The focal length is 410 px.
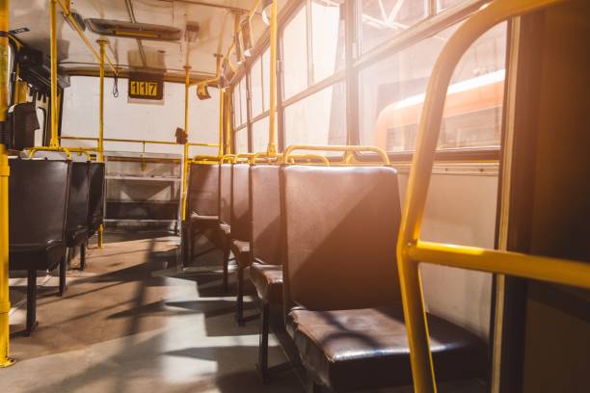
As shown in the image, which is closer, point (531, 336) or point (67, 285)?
point (531, 336)

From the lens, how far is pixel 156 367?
214 centimetres

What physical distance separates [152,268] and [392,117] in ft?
10.1

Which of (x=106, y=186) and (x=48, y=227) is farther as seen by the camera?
(x=106, y=186)

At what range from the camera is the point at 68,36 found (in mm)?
6734

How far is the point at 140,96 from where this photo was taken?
9.12 meters

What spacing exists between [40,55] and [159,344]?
272 inches

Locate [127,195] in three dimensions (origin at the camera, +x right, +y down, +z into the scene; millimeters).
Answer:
(-3108, -27, 7539)

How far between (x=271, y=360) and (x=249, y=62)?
212 inches

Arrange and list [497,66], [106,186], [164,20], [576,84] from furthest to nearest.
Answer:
[106,186]
[164,20]
[497,66]
[576,84]

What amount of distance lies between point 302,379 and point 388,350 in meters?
0.95

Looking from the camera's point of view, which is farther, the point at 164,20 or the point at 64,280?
the point at 164,20

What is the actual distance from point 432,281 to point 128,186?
682 centimetres

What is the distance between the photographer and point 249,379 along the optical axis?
2.02 m

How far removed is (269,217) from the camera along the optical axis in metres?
2.43

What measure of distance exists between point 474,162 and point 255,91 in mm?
5372

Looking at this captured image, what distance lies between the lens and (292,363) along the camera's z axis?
2.18m

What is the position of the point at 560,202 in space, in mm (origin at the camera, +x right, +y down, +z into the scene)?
(423, 10, 646)

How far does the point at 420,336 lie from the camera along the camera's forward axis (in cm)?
67

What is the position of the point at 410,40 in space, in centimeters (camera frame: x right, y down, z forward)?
(57, -76, 199)

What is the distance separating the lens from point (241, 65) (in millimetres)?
7047

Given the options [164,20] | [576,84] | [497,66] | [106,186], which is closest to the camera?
[576,84]

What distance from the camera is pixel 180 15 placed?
5.75 m
